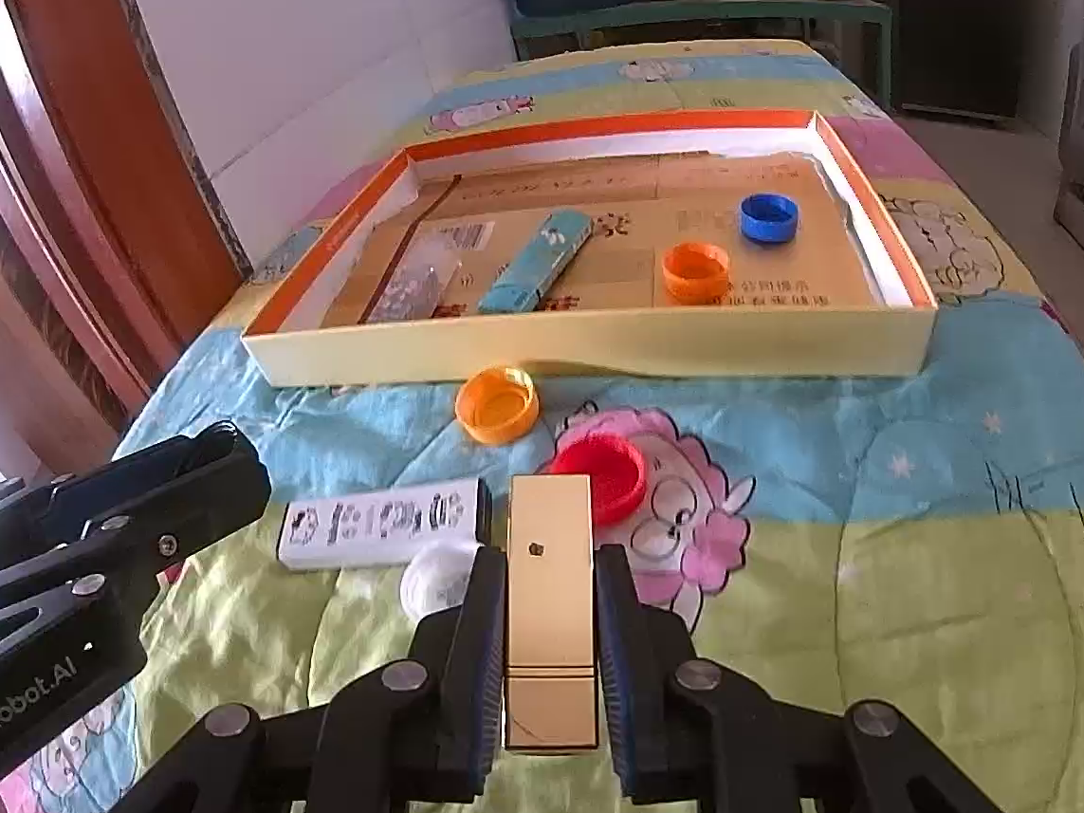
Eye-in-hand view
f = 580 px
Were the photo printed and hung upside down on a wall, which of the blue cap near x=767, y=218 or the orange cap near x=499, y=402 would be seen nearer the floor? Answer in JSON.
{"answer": "the blue cap"}

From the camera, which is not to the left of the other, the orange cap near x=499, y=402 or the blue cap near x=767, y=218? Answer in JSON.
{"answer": "the blue cap"}

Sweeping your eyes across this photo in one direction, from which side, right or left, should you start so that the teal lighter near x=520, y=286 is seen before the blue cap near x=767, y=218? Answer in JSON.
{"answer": "left"}

